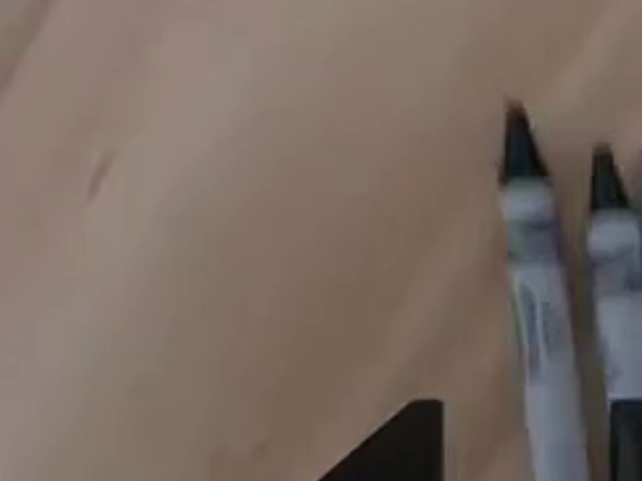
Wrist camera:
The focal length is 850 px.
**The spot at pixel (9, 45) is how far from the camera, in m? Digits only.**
0.168

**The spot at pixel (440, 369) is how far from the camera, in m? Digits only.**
0.133

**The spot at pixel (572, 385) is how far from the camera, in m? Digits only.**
0.123

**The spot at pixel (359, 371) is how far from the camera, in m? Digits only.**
0.138

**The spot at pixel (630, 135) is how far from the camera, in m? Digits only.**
0.127

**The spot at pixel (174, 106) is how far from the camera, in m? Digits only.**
0.155

